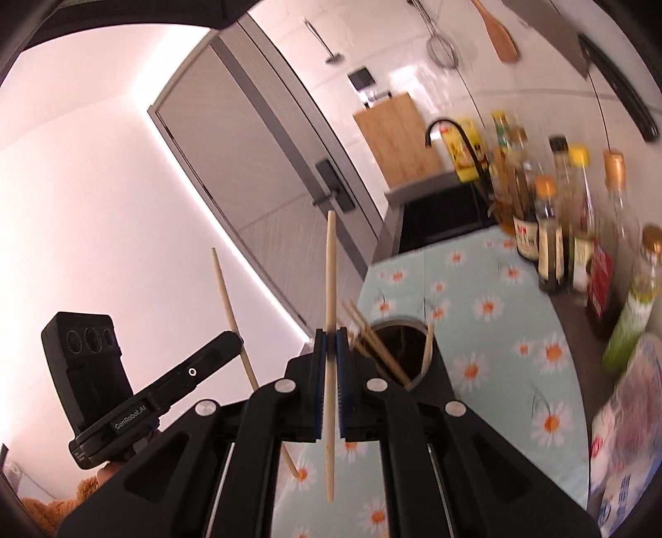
1. I'd like the distance from the camera to the cup at 401,339.
1. 17.3 inches
2. 6.5 inches
3. 10.6 inches
4. 28.1 inches
3
2. Looking at this photo, would you say the point at 521,392 is nearer to the camera than the point at 537,210?
1. Yes
2. No
1
3. Work out how far the point at 200,222 is from the camera's viewpoint.
1. 20.0 inches
2. 33.6 inches
3. 56.4 inches
3
4. What's the range from the camera to the point at 193,232?
1. 54.4 inches
2. 83.4 inches
1
5. How far does the point at 147,236 lie from the point of view of this shot?
1. 85.3 inches
2. 44.4 inches
3. 23.1 inches
2
6. Check which of the point at 404,195 and the point at 381,354 is farther from the camera.
1. the point at 381,354
2. the point at 404,195
2
